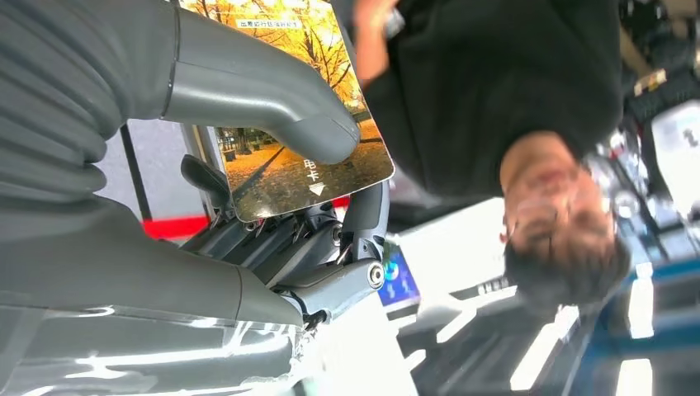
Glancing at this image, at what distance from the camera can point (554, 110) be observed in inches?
24.44

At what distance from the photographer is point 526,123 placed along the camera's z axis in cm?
63.0

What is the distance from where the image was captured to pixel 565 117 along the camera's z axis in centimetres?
62.0

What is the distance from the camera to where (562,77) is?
613 mm

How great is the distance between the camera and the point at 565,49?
60.6 cm

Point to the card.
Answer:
(298, 157)
